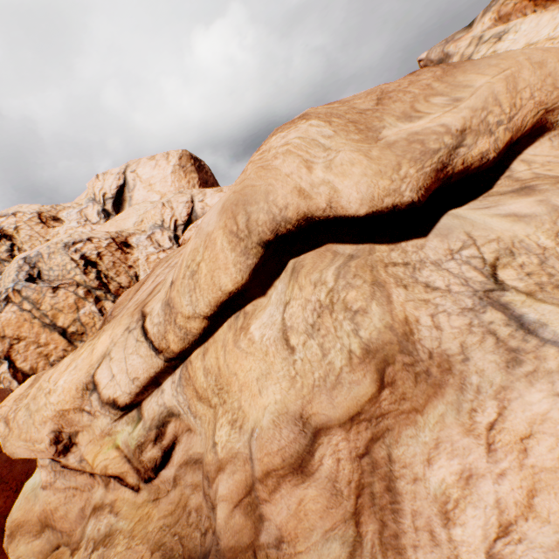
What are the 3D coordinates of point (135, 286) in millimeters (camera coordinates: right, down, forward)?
(-6261, 285, 12180)

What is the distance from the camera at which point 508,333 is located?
15.3 ft

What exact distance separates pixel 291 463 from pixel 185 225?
42544mm

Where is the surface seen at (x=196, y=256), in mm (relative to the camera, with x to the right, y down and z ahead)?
(-2068, -580, 7004)

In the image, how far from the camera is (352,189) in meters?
5.96

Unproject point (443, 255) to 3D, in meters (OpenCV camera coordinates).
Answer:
(3.71, -0.54, 6.32)

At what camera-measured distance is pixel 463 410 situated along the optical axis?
432 cm

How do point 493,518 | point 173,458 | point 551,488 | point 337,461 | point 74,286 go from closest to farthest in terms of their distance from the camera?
point 551,488
point 493,518
point 337,461
point 173,458
point 74,286

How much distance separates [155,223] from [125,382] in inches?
1542

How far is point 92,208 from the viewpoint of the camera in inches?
2813

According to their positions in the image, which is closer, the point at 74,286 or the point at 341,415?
the point at 341,415

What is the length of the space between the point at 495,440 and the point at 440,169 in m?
4.94

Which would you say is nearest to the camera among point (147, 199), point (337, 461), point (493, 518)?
point (493, 518)

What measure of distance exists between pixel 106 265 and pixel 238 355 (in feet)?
116

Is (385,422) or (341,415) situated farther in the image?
(341,415)

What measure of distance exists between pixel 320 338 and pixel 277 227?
2.67 meters

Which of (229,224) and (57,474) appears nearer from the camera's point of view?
(229,224)

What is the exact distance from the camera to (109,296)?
111ft

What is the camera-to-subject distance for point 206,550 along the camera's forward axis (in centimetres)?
713

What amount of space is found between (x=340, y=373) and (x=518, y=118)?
6.63m

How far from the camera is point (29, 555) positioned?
9109 millimetres

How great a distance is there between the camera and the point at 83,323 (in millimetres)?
31734

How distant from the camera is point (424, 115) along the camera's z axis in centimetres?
630
